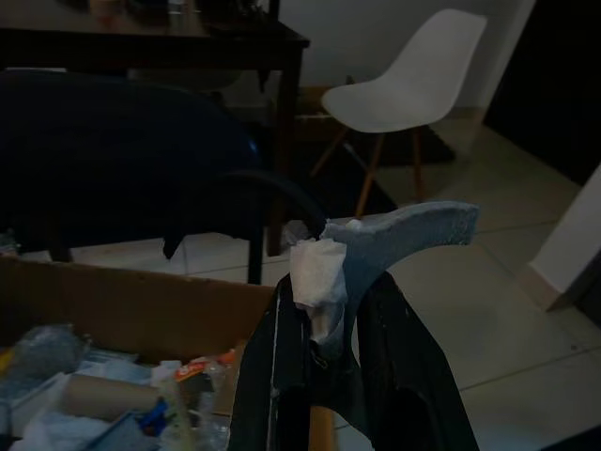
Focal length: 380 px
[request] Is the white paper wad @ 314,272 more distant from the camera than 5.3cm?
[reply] yes
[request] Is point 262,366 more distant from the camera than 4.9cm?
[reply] yes
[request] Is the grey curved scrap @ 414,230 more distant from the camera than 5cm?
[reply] yes
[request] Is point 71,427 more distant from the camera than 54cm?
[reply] no
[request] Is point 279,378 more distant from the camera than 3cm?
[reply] yes
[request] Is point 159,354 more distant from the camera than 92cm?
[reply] no
